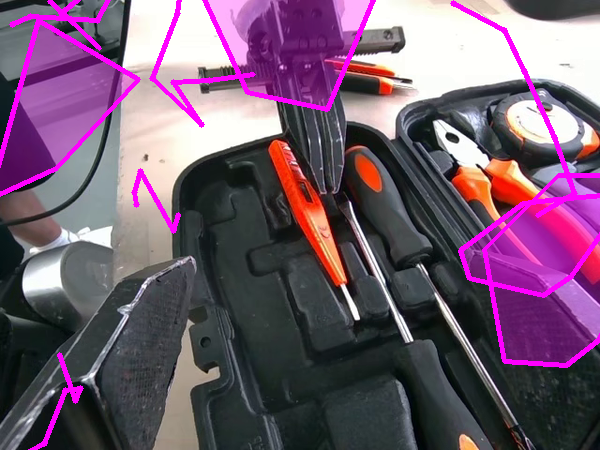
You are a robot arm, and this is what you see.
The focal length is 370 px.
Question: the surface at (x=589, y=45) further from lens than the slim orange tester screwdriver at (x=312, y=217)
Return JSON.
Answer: {"result": true}

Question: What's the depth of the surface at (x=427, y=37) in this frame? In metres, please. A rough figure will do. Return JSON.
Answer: {"result_m": 0.34}

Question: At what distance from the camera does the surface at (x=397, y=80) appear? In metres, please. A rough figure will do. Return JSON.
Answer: {"result_m": 0.30}

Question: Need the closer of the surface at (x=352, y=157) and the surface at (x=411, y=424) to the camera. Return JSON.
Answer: {"result": "surface at (x=411, y=424)"}

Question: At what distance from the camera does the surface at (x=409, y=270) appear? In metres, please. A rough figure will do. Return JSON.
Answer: {"result_m": 0.18}

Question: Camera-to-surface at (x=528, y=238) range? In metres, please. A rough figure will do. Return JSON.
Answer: {"result_m": 0.19}

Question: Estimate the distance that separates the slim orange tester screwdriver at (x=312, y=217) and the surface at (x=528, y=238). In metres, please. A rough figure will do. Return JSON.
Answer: {"result_m": 0.11}

